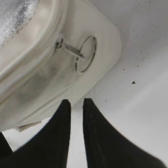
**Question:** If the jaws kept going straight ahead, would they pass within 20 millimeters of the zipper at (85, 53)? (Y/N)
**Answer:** N

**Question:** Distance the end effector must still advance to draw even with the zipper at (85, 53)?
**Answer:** Approx. 0.021 meters

